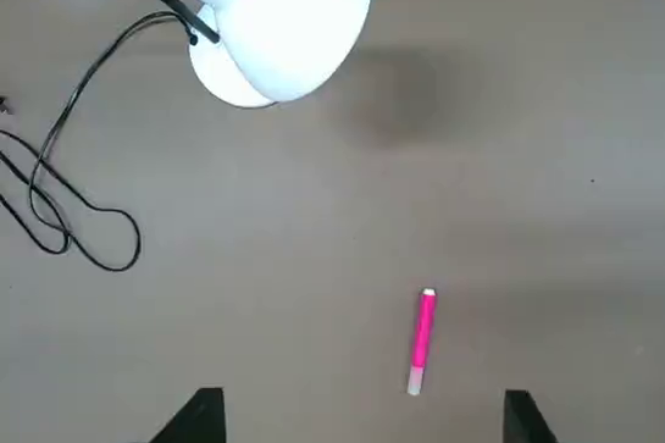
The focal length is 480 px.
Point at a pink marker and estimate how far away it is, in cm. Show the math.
Position in the image: (421, 341)
Edges: (414, 395), (429, 289)
Apparent span = √((429 − 414)² + (395 − 289)²) = 107 px
Physical span ≈ 13.4 cm
Depth = focal length × physical span / apparent span = 480 × 13.4 / 107 = 60.1 cm
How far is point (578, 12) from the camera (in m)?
0.565
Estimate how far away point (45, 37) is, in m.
0.559
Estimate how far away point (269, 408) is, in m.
0.594
